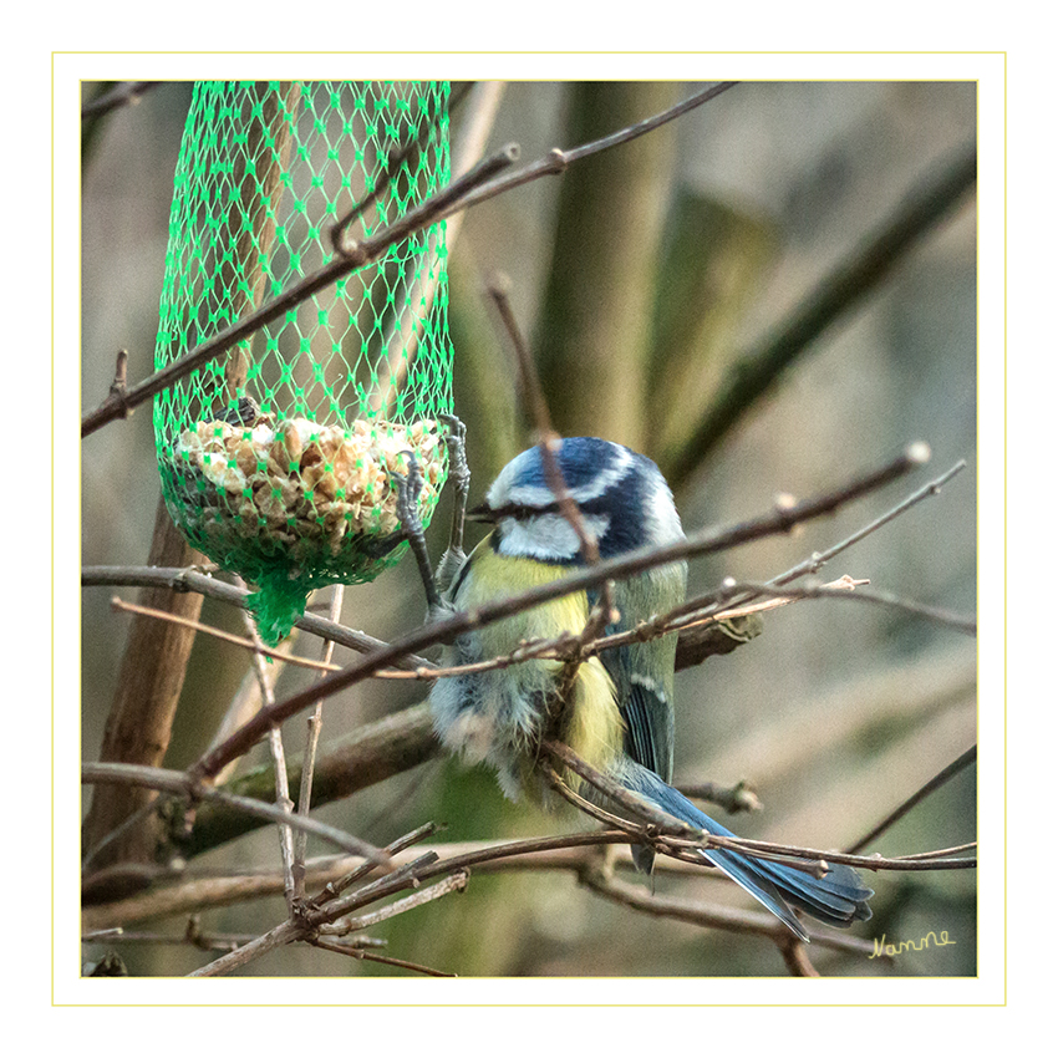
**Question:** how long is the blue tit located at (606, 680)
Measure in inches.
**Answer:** About 5.0 in

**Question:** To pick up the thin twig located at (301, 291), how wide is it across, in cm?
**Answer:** About 0.3 cm

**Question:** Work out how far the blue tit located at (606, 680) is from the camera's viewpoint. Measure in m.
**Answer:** About 0.346 m

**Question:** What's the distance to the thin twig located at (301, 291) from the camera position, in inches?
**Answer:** About 10.3 in

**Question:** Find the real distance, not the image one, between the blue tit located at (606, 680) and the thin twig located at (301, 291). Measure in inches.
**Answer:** About 5.0 in

